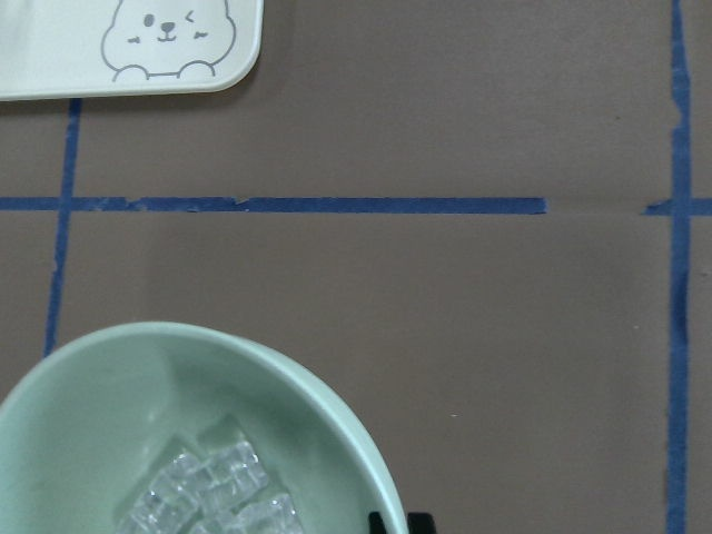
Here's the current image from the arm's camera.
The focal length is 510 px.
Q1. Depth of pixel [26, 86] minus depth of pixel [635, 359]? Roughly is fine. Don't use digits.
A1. nine centimetres

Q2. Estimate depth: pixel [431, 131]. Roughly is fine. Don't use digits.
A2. thirty-two centimetres

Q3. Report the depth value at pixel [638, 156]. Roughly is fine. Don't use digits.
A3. thirty centimetres

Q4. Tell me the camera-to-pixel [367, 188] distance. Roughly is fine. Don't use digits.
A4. thirty-three centimetres

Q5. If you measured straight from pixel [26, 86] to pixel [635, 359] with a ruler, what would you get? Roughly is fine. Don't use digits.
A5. forty-five centimetres

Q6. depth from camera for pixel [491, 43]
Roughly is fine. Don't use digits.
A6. thirty-two centimetres

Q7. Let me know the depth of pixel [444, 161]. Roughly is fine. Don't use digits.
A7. thirty-two centimetres

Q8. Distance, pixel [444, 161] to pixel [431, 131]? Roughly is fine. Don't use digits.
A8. two centimetres

